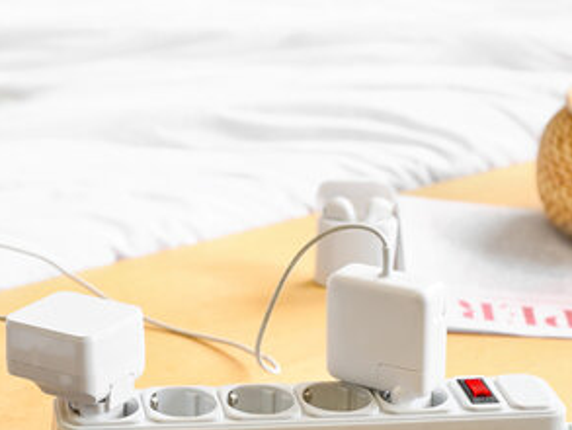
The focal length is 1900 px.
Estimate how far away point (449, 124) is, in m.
1.582
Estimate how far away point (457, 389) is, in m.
1.025
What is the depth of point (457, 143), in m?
1.558
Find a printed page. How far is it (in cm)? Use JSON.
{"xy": [531, 276], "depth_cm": 128.1}
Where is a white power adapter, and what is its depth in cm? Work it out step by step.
Location: (387, 333)
Endpoints: (344, 268), (430, 403)
Size in the image = sqrt((430 - 344)**2 + (403 - 268)**2) = 160 px
True size ~ 8.4 cm
Distance from the camera = focal length * true size / size in the image = 1900 * 8.4 / 160 = 99.8 cm
